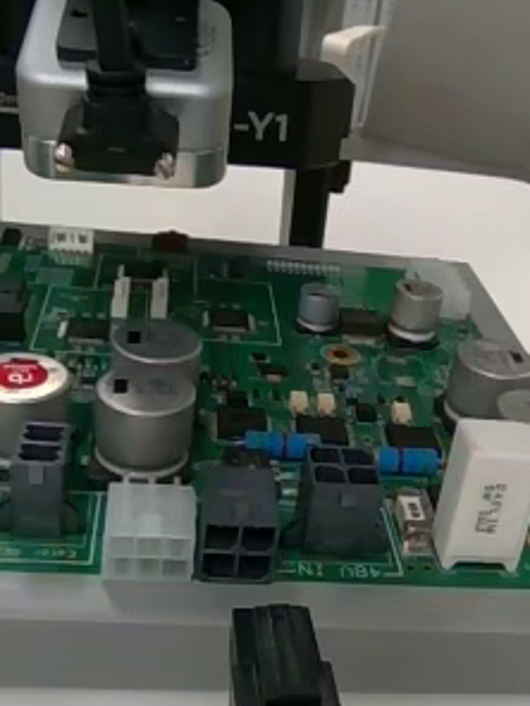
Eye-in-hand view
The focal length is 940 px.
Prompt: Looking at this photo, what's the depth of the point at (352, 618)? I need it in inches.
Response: Around 5.6 inches

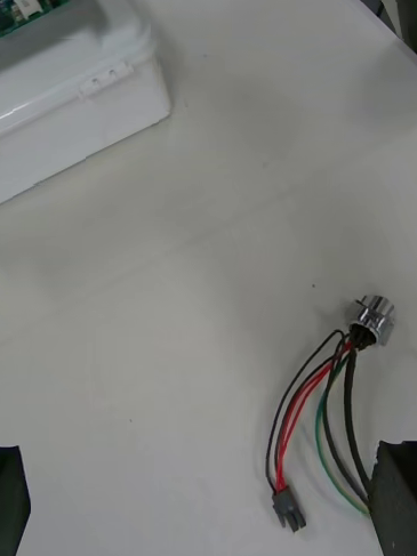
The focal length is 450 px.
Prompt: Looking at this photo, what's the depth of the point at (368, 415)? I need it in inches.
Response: Around 13.1 inches

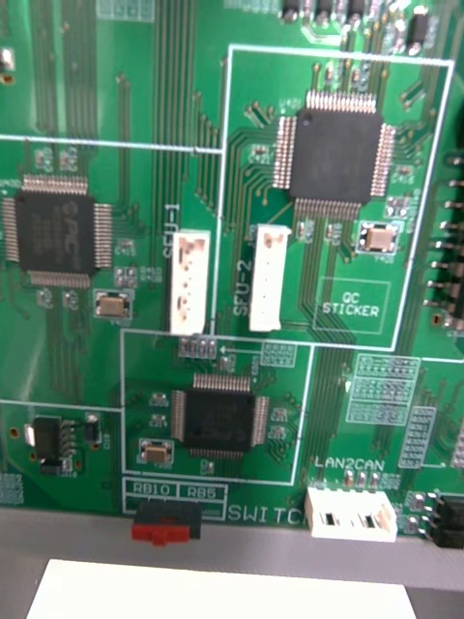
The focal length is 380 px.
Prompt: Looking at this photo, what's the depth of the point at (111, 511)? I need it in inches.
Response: Around 2.4 inches

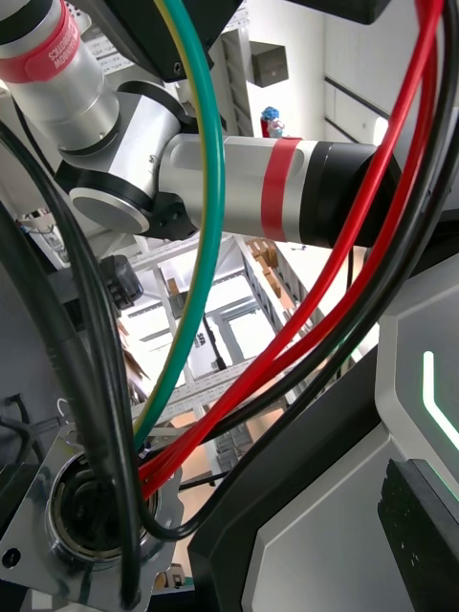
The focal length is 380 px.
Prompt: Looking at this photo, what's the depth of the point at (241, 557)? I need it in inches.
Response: Around 6.7 inches

